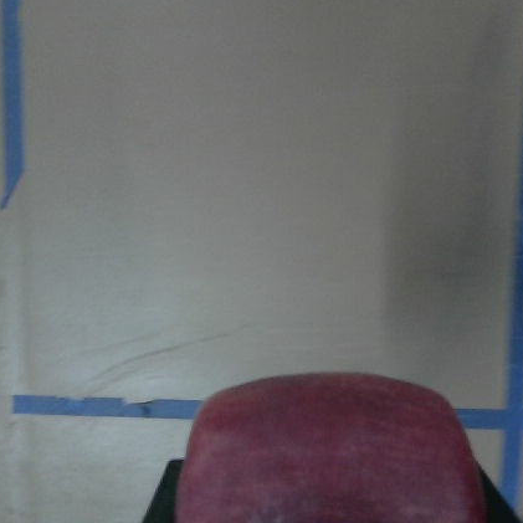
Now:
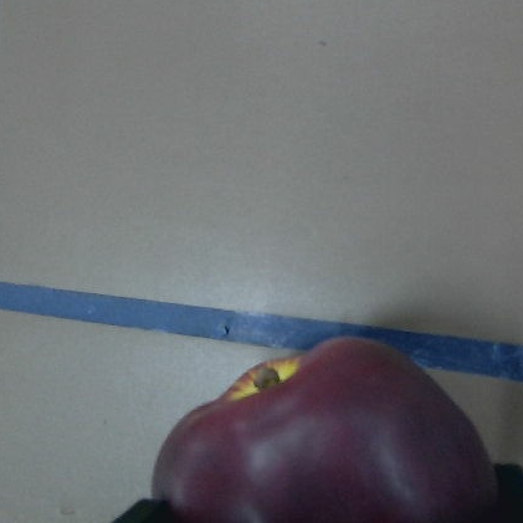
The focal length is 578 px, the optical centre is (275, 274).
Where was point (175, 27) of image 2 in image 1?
out of view
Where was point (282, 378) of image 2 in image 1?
out of view
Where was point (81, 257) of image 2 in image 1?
out of view
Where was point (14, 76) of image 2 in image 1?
out of view
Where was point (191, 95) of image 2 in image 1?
out of view
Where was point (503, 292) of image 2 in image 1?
out of view
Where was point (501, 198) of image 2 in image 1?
out of view
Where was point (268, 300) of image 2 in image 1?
out of view
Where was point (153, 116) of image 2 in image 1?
out of view
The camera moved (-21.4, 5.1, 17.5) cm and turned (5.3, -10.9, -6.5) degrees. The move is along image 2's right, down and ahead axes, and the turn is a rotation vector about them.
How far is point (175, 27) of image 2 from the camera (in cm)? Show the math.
Same point in image 1: out of view, so can't triangulate
Depth ~ 18.8 cm
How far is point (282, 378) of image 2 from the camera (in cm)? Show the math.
Same point in image 1: out of view, so can't triangulate
Depth ~ 14.4 cm
